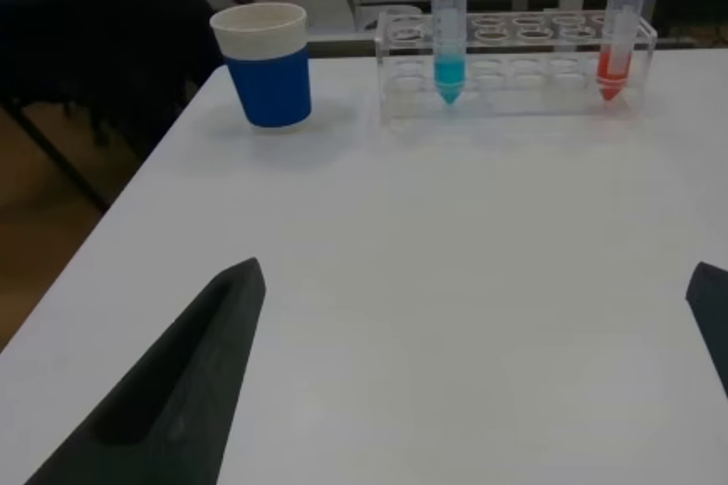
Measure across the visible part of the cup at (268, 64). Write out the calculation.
True size ≈ 6.4 cm
Opposite edges: (229, 67), (308, 63)
Apparent size = sqrt((308 - 229)^2 + (67 - 63)^2) = 79 px
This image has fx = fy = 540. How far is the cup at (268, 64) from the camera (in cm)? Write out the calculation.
Distance = focal length * true size / apparent size = 540 * 6.4 / 79 = 43.7 cm
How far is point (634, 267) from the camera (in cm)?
34.2
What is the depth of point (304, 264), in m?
0.352
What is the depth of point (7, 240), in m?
1.598
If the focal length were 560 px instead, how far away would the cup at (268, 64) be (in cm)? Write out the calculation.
Distance = focal length * true size / apparent size = 560 * 6.4 / 79 = 45.4 cm
